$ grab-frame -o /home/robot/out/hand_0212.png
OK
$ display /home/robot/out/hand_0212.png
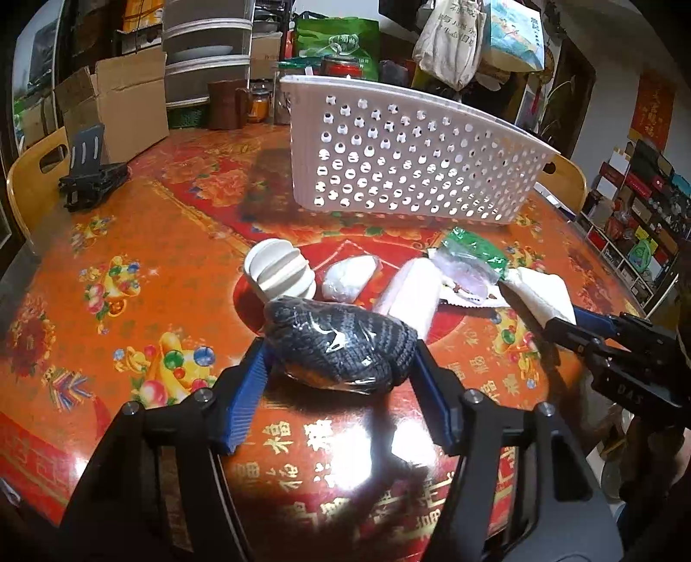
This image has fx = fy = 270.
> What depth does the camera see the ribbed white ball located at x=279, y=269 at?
approx. 13.3 cm
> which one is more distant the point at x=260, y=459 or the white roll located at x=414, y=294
the white roll located at x=414, y=294
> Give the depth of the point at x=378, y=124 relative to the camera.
approx. 17.6 cm
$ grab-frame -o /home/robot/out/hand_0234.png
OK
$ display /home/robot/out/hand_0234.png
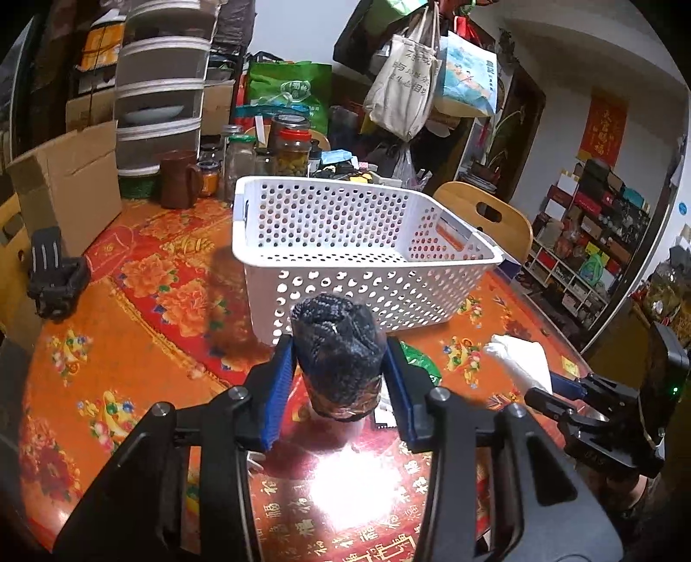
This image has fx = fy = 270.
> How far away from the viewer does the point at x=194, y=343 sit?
approx. 25.2 cm
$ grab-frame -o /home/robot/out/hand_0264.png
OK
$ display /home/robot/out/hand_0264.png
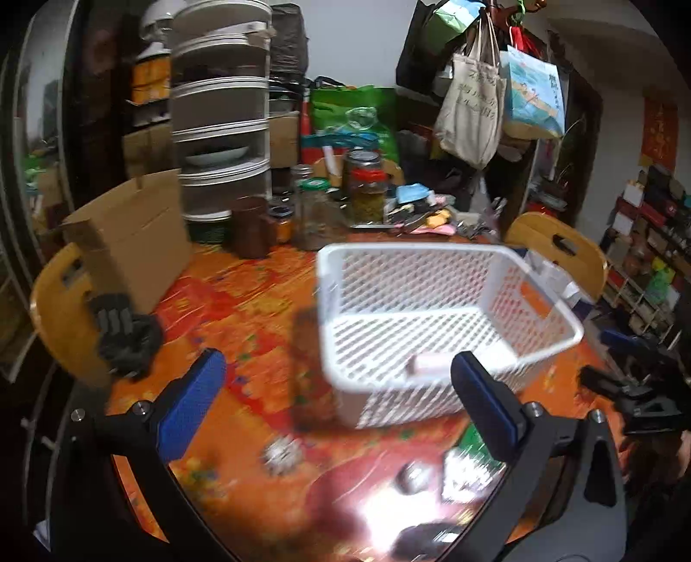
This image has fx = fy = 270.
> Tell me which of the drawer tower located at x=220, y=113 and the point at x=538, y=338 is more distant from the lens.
the drawer tower located at x=220, y=113
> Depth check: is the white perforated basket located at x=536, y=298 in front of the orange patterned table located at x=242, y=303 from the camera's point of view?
yes
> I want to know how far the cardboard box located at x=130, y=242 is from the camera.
approx. 31.0 cm
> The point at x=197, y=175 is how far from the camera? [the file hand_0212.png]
approx. 29.9 cm
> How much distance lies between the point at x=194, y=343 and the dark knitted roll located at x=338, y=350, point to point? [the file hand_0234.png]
approx. 22.2 cm
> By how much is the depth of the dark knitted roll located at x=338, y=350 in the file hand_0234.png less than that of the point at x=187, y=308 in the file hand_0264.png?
29.1 cm
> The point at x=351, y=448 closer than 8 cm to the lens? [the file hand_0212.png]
no
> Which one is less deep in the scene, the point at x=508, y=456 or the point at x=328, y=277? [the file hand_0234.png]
the point at x=508, y=456
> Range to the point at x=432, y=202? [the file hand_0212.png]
approx. 24.2 cm
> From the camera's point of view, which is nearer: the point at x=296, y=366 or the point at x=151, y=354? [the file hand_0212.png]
the point at x=296, y=366
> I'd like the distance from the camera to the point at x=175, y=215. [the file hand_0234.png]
approx. 44.7 cm
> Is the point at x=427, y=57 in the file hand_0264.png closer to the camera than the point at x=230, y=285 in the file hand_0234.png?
no
